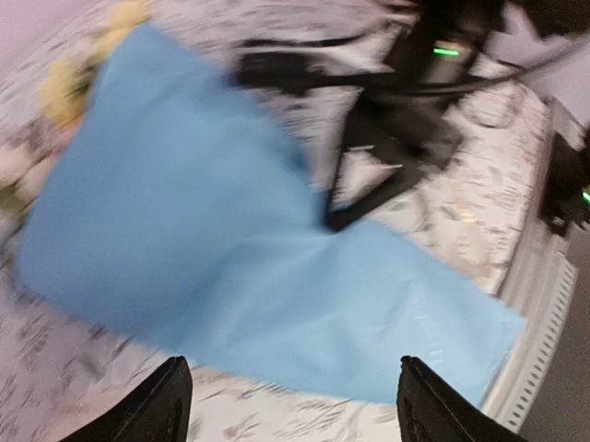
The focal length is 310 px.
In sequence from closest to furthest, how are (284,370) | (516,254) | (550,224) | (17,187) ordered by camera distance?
(284,370) < (17,187) < (516,254) < (550,224)

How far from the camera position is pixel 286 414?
9.49 inches

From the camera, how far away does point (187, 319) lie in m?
0.22

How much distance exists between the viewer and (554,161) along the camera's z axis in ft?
1.25

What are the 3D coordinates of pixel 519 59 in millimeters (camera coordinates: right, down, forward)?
(425, -295, 430)

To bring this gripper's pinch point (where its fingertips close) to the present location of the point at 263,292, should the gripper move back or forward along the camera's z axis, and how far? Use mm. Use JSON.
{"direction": "forward", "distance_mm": 134}

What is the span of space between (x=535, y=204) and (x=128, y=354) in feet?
1.69

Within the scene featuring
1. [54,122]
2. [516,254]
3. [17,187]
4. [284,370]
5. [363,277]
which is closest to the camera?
[284,370]

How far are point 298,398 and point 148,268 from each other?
6.67 inches

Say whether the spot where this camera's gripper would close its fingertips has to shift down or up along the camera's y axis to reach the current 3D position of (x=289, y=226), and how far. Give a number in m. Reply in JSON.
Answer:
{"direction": "up", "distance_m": 0.045}

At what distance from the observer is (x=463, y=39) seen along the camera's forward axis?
149mm

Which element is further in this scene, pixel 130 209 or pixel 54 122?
pixel 54 122

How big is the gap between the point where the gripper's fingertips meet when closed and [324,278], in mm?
142

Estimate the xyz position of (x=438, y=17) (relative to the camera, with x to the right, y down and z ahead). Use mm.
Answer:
(90, -123, 153)

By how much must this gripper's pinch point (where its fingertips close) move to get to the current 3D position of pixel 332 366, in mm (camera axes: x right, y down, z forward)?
(30, 60, 122)

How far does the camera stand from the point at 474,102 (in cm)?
38.4

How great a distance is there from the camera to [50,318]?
233 millimetres

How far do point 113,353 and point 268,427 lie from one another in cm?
15.5

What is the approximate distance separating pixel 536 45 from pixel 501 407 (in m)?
0.59

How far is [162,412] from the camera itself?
0.236 ft

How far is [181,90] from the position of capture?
25.5 cm

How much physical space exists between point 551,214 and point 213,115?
458mm

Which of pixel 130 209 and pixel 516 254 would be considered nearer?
pixel 130 209

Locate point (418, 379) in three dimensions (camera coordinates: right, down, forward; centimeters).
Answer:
(3.6, 4.6, 7.6)

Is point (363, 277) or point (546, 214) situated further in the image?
point (546, 214)

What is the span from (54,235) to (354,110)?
9.93 inches

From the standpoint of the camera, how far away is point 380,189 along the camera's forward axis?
0.21m
